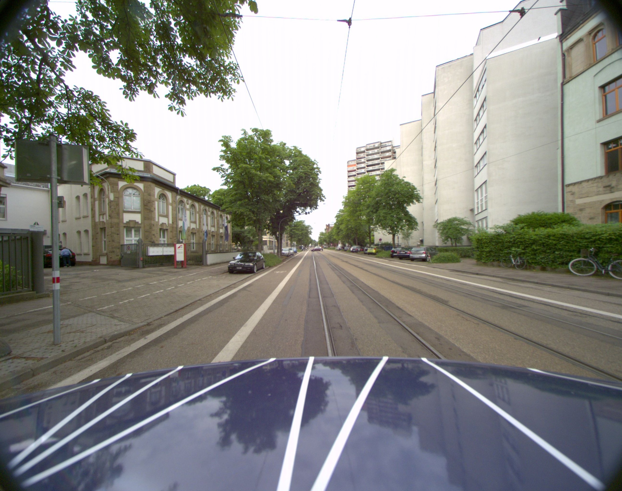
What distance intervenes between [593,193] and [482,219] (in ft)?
36.6

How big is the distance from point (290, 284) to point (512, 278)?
10.2 metres

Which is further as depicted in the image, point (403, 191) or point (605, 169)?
point (403, 191)

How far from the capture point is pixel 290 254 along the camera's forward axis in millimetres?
39169

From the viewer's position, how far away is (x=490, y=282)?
9.52 m

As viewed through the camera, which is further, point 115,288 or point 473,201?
point 473,201

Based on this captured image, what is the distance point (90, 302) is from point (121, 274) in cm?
754

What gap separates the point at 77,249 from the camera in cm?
2244

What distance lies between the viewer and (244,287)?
9.87 m

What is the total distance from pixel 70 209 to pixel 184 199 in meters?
10.9

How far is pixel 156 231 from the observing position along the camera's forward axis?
20.6m

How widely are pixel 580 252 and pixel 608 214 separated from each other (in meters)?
7.65

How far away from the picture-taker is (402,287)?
8.53 meters

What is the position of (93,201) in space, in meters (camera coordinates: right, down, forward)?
(-20.05, -4.25, 20.03)

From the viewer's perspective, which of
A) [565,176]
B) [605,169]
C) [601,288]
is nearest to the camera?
[601,288]

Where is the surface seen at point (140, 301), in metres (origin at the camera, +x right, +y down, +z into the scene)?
(-5.69, 1.77, 7.23)

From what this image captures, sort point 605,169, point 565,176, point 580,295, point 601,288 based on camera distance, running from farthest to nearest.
point 565,176, point 605,169, point 601,288, point 580,295

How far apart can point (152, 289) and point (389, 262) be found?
1911 cm

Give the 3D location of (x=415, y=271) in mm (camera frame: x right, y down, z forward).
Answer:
(6480, 1479, 13750)

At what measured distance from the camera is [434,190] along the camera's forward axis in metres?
34.6

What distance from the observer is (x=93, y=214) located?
20072 millimetres

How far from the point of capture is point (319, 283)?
9.74m

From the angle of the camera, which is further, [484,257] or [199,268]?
[199,268]
